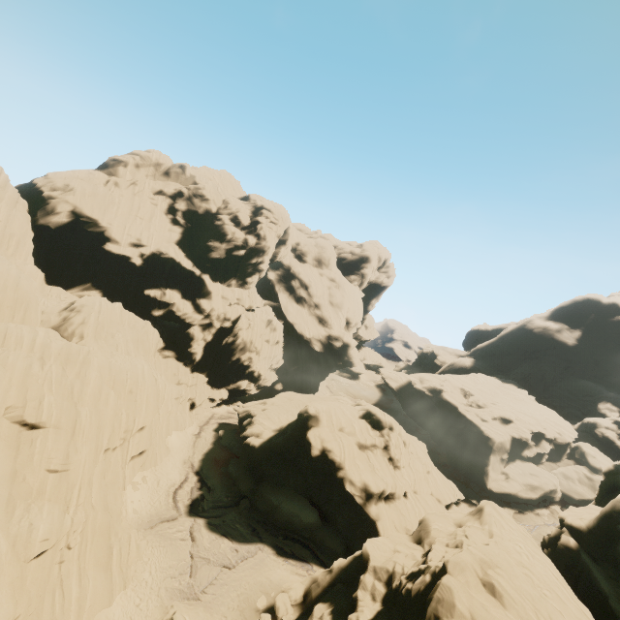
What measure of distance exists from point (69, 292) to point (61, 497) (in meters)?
34.9

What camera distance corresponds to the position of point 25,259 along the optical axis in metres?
38.9

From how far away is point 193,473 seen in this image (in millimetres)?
34969

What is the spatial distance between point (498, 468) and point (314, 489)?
35.1 metres

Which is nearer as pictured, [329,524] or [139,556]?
[139,556]

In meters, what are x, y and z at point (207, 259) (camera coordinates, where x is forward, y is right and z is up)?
(52.56, -17.33, 8.62)

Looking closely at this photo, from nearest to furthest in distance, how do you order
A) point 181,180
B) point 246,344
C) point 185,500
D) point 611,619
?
point 611,619
point 185,500
point 246,344
point 181,180

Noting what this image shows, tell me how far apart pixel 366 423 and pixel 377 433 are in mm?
1502

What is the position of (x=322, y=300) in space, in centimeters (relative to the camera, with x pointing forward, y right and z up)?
(7638, 298, 227)

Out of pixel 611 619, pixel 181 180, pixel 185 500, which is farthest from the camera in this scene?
pixel 181 180

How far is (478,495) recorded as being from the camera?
160 feet

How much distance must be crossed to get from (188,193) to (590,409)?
93760 mm

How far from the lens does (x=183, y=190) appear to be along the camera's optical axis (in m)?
56.1

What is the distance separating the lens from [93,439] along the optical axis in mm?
22875

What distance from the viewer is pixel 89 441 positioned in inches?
880

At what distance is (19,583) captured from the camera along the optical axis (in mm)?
14711

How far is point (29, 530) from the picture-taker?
53.3 feet

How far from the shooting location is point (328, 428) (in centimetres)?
3247

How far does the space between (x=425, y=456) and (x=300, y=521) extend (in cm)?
1911

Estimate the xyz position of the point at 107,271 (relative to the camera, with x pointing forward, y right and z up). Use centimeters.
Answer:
(4712, -3085, 582)

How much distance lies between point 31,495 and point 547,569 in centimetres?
3062

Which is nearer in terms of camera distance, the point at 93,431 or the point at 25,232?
the point at 93,431

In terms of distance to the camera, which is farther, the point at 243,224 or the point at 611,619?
the point at 243,224
